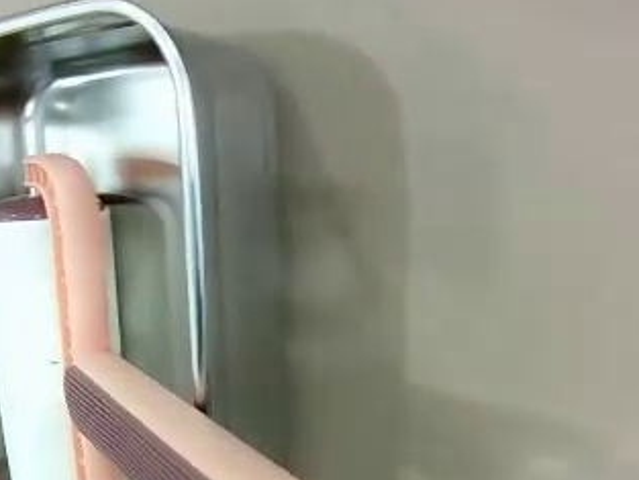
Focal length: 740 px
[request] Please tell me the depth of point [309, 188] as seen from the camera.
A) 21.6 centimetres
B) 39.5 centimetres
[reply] A
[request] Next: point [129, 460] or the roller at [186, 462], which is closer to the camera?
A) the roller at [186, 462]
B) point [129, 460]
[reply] A
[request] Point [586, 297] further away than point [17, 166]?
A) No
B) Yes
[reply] A
